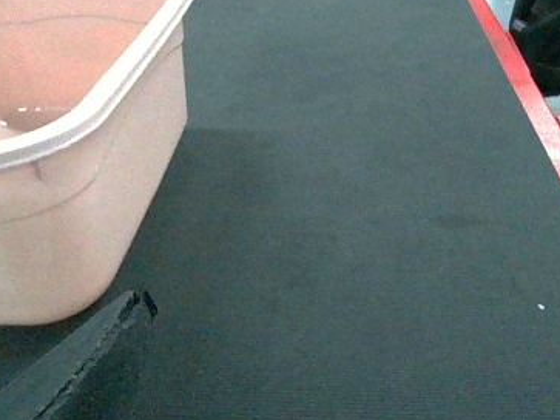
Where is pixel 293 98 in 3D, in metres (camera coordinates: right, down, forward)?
(0.016, -0.125, 0.687)

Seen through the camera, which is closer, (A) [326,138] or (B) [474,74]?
(A) [326,138]

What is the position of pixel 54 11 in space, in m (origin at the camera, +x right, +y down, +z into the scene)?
(-0.202, -0.179, 0.567)

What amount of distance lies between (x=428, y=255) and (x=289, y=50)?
448mm

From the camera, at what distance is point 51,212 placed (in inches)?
13.34

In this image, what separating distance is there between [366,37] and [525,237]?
46.7 centimetres

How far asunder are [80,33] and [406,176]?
323 mm

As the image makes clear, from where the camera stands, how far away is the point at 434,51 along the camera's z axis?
793mm

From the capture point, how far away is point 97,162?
0.359m

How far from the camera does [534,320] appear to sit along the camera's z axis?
1.276ft

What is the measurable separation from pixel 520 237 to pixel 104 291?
0.980 feet

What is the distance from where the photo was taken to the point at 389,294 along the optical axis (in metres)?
0.416

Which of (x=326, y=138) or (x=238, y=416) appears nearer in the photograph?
(x=238, y=416)

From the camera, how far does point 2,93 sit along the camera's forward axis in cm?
60.6

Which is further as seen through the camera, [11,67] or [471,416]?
[11,67]

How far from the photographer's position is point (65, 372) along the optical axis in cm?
8.4

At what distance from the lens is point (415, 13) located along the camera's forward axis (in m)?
0.922

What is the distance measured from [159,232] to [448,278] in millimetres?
218

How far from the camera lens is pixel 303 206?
0.505 metres

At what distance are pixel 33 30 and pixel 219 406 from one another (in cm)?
39.9

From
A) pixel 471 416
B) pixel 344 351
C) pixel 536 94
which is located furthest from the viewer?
pixel 536 94

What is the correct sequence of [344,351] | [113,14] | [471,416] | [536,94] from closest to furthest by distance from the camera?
[471,416] → [344,351] → [113,14] → [536,94]

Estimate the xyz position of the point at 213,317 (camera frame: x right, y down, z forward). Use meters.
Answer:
(-0.042, 0.068, 0.408)
